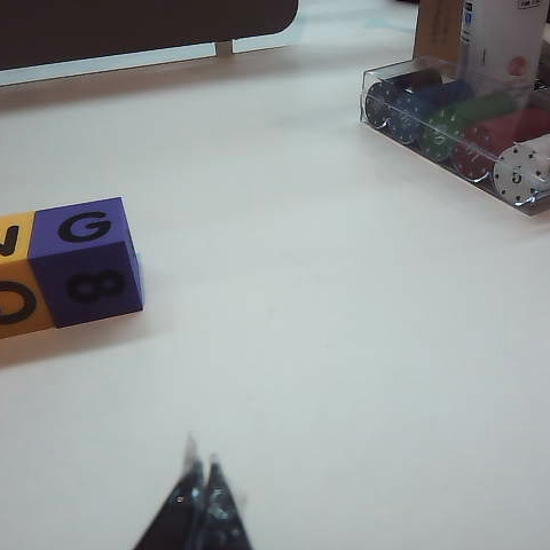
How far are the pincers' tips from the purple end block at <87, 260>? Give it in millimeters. 208 millimeters
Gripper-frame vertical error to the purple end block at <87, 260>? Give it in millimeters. down 60 millimeters
